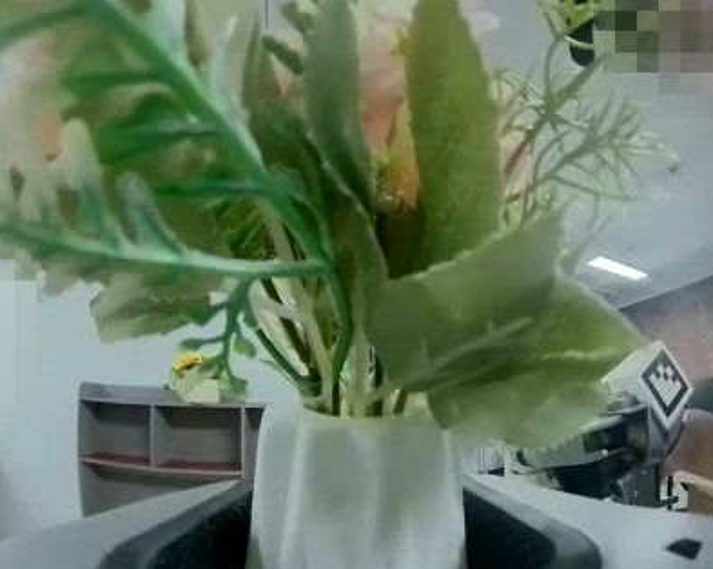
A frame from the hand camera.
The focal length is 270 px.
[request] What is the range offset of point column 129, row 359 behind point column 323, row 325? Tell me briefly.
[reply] It's 73.2 centimeters deeper.
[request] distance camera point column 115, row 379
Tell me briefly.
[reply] 77.6 centimeters or so.
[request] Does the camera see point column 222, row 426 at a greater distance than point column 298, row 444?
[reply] Yes
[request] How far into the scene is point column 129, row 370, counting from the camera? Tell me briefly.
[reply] Around 80.1 centimeters.
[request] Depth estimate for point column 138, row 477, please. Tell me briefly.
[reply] 64.3 centimeters or so.
